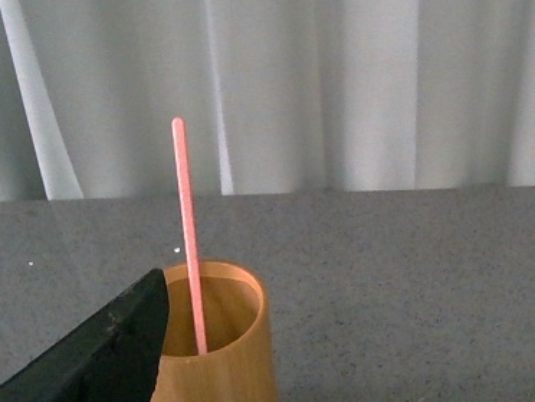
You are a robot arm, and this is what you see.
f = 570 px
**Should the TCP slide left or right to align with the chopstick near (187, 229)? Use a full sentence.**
The lateral correction needed for the chopstick near (187, 229) is to the left.

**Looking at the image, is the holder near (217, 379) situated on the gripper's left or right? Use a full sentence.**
Measured against the claw, the holder near (217, 379) lies left.

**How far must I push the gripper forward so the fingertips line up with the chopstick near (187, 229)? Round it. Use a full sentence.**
The fingertips would come level with the chopstick near (187, 229) after a forward move of 20 centimeters.

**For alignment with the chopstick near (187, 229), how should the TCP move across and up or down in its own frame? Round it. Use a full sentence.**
In the gripper's own frame, pointing the fingers straight at the chopstick near (187, 229) calls for a shift of 10 centimeters to the left and 14 centimeters down.

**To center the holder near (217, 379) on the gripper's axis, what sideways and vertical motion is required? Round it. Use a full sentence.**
To center the holder near (217, 379) on the tool axis, the gripper moves 8 centimeters to the left and 18 centimeters down.

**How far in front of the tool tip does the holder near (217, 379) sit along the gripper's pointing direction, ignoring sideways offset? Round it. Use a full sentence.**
Along the gripper's pointing direction, the holder near (217, 379) lies ahead of the fingertips by 13 centimeters.

